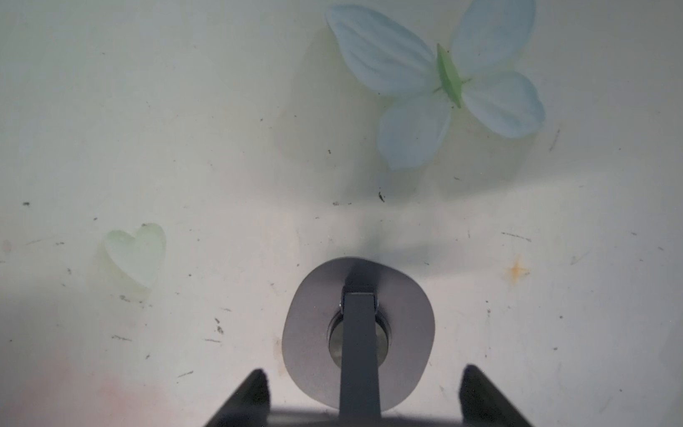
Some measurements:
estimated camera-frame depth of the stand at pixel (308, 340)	0.16 meters
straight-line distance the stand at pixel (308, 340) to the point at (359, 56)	0.15 meters
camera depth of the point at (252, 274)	0.16 meters
